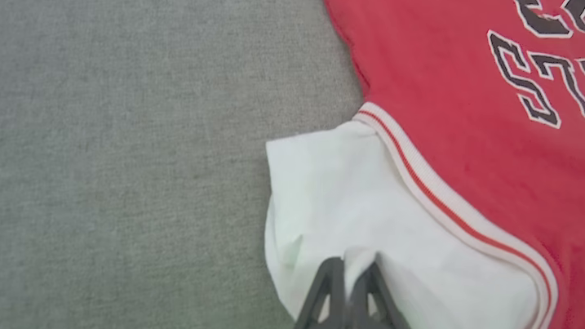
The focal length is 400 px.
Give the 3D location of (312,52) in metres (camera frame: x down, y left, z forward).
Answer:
(-0.059, -0.011, 0.220)

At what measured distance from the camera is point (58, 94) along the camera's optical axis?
20.4 centimetres

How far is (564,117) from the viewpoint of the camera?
0.651ft

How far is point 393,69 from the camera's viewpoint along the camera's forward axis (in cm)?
20.6

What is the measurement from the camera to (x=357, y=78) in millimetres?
209

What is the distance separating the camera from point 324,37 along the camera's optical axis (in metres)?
0.227

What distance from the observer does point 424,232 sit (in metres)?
0.149

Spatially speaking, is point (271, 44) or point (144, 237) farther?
point (271, 44)

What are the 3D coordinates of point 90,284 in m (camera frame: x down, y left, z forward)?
(0.045, 0.074, 0.157)

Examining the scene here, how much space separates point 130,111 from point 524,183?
0.601 ft

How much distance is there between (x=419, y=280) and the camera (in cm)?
13.2

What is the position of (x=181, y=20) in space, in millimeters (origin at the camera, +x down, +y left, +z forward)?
(-76, 58, 234)

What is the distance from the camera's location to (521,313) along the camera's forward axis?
12.7cm

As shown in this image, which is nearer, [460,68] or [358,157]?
[358,157]

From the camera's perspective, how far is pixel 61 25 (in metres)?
0.233

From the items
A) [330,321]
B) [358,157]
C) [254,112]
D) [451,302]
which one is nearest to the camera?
[330,321]

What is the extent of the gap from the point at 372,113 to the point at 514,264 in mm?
87

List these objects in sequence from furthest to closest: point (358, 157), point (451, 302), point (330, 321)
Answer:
point (358, 157), point (451, 302), point (330, 321)

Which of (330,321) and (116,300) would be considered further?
(116,300)

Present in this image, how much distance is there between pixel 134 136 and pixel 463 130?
0.495 feet

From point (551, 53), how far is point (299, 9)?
0.153 m

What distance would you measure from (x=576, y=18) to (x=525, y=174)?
0.483ft

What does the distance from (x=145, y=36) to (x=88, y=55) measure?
0.029 metres
